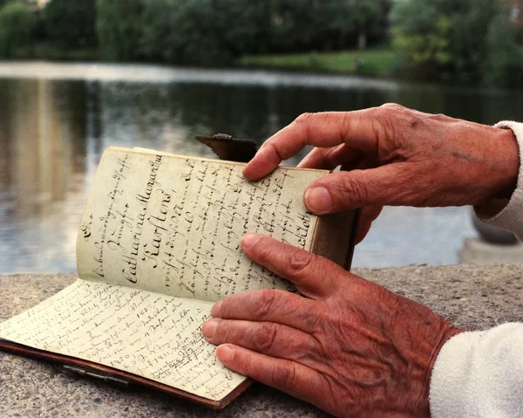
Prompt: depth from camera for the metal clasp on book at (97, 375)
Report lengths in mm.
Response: 598 mm.

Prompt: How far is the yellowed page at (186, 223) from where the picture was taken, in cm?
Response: 63.2 cm.

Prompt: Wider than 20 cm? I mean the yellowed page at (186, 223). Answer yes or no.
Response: No.

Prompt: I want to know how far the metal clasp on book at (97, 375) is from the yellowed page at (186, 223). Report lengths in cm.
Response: 11.1 cm.

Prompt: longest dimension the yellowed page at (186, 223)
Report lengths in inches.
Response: 6.0 in.

